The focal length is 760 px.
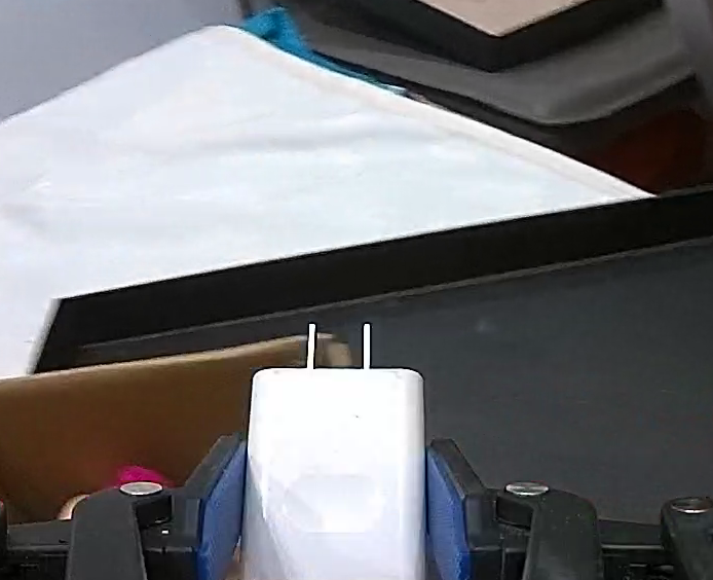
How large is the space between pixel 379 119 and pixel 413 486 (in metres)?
0.439

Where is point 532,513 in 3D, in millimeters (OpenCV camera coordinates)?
(23, 29, 95)

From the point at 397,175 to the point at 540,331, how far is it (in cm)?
16.9

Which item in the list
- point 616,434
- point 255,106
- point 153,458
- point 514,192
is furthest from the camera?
point 255,106

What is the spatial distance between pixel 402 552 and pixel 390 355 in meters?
0.239

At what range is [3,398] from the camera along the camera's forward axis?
0.242 meters

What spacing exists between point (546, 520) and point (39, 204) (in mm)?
533

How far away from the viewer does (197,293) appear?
0.382 meters

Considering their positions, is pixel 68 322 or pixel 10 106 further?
pixel 10 106

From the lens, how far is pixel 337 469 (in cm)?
12.8

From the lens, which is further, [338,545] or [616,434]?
[616,434]

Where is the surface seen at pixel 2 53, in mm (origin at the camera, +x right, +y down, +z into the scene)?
(-733, -487, 1419)

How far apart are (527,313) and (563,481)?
0.315ft

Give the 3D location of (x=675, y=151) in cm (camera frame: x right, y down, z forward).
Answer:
(31.3, -13.4, 69.9)

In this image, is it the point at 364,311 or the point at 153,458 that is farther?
the point at 364,311

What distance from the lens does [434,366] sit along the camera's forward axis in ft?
1.147

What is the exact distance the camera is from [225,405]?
0.246 m

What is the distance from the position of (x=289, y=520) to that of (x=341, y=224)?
1.112ft

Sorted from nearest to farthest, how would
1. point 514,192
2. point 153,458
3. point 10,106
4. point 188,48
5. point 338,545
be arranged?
1. point 338,545
2. point 153,458
3. point 514,192
4. point 188,48
5. point 10,106

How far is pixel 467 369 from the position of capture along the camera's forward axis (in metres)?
0.343

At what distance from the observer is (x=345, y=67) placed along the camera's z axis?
27.12 inches

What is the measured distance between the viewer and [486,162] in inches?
18.59

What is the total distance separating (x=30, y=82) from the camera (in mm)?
1481
